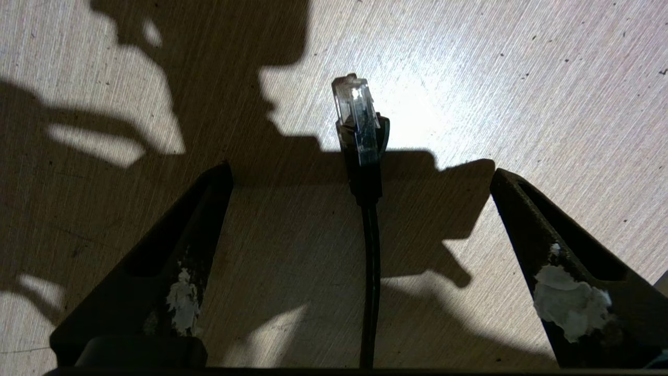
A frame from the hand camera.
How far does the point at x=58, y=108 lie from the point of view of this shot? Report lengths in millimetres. 117 millimetres
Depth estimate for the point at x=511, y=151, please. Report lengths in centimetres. 12.7 centimetres
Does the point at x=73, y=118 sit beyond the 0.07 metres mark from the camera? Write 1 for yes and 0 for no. 1
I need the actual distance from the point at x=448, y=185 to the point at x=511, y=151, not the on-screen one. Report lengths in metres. 0.026 metres
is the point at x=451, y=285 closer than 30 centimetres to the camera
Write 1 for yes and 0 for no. 1
